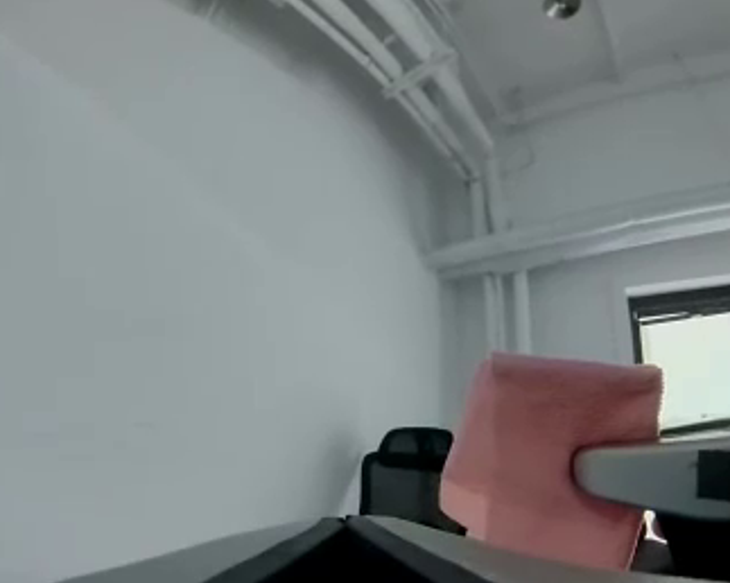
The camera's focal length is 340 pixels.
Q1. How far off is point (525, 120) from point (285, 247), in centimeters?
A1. 205.1 cm

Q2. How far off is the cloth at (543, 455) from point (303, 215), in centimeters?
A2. 138.5 cm

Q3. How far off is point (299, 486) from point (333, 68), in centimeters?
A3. 215.4 cm

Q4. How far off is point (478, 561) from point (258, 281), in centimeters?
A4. 119.8 cm

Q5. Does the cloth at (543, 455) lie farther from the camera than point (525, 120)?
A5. no

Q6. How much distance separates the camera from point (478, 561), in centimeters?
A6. 6.3 cm

